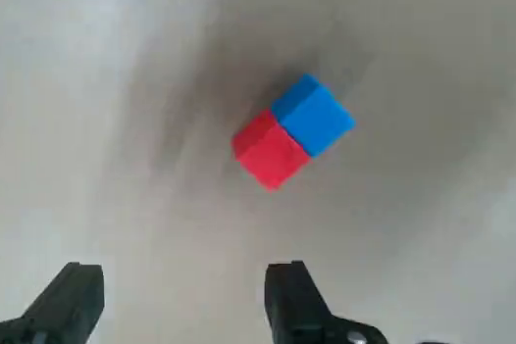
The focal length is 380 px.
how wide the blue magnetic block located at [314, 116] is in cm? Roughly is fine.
4 cm

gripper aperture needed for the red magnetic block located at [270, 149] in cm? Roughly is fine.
5 cm

